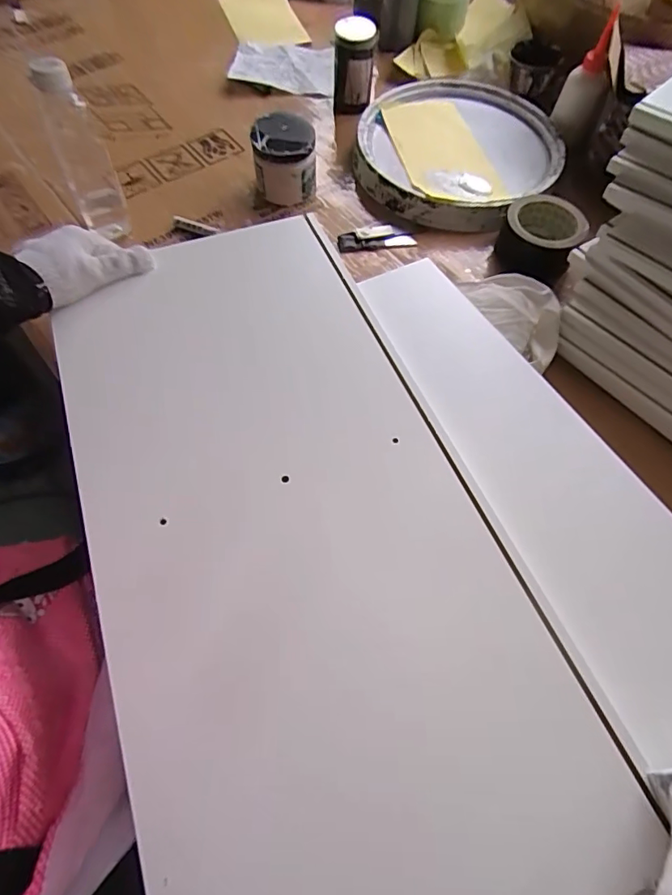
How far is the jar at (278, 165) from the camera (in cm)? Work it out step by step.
Edges: (282, 111), (282, 207)
True size ≈ 12.4 cm
Size in pixels = 207 − 111 = 96 px
Focal length ≈ 490 px
Distance = focal length × true size / size in pixels = 490 × 12.4 / 96 = 63.3 cm
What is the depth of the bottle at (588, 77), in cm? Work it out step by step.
Edges: (619, 8), (562, 138)
True size ≈ 19.0 cm
Size in pixels = √((619 − 562)² + (138 − 8)²) = 142 px
Distance = focal length × true size / size in pixels = 490 × 19.0 / 142 = 65.6 cm
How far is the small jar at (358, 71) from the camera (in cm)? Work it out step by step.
Edges: (355, 14), (355, 114)
True size ≈ 14.0 cm
Size in pixels = 114 − 14 = 100 px
Distance = focal length × true size / size in pixels = 490 × 14.0 / 100 = 68.6 cm
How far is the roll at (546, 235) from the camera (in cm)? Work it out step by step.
Edges: (557, 196), (530, 278)
True size ≈ 10.9 cm
Size in pixels = √((557 − 530)² + (278 − 196)²) = 86 px
Distance = focal length × true size / size in pixels = 490 × 10.9 / 86 = 62.1 cm
